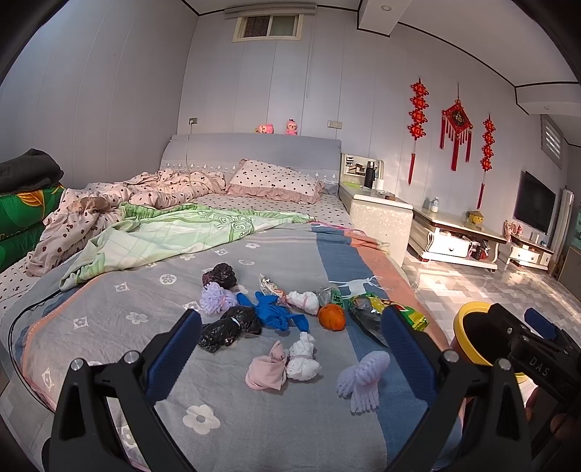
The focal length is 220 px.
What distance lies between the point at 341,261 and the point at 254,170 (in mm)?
1465

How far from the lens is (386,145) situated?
221.3 centimetres

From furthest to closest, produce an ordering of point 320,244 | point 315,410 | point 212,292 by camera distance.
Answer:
1. point 320,244
2. point 212,292
3. point 315,410

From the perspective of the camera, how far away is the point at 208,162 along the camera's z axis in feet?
6.880

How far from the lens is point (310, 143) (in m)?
2.132

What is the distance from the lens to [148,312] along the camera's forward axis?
0.374 m

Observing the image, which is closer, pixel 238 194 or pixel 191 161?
pixel 238 194

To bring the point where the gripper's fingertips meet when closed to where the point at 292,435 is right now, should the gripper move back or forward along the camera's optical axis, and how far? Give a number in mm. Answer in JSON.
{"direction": "forward", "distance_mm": 65}

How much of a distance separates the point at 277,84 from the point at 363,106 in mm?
1009

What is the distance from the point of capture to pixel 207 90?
6.959 feet

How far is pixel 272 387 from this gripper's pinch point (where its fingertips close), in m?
0.185

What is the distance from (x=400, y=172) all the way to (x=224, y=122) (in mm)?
2180

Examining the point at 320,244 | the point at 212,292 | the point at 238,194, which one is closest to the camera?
the point at 212,292

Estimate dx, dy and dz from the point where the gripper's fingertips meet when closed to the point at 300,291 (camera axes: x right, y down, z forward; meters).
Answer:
(0.023, 0.069, 0.390)

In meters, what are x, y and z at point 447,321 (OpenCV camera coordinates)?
(1.031, 0.488, 1.145)

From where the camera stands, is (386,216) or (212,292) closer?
(212,292)

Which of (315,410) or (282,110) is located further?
(282,110)

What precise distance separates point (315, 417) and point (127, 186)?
6.219 ft

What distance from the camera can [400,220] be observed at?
1.388 m

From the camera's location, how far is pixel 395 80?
1.868 metres

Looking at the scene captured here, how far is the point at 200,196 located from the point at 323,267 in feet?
4.496

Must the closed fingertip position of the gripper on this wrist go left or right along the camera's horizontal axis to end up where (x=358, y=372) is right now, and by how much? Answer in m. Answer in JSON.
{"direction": "right", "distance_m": 0.084}

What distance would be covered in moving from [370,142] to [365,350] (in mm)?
2468

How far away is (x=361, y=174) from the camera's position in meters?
2.139

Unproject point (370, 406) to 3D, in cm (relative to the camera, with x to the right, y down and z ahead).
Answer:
(10.6, 20.9, 22.6)

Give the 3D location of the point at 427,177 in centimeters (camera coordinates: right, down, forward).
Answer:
(168.5, -86.1, 228.3)

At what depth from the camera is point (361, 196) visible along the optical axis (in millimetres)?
1399
